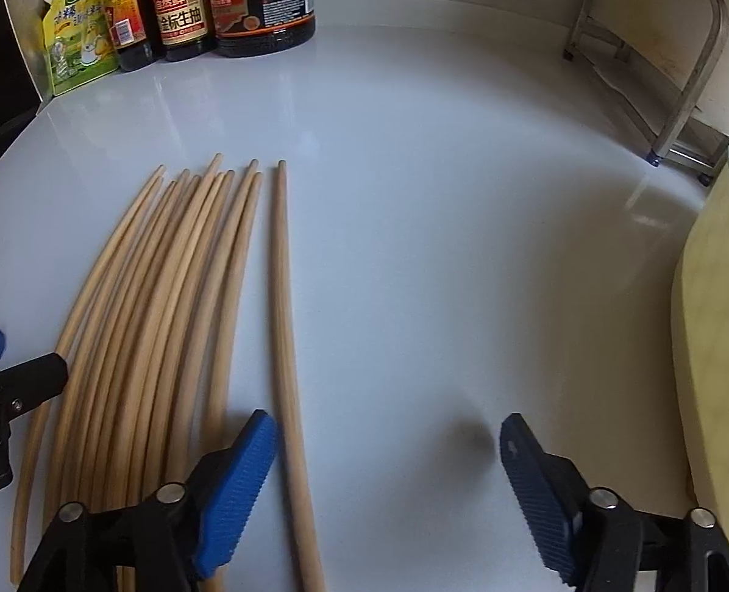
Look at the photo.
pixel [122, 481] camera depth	10.0 centimeters.
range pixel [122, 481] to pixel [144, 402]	3.1 centimeters.
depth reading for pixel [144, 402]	11.8 centimeters.
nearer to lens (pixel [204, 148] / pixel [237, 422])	Pixel [237, 422].
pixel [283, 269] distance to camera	15.3 centimeters.
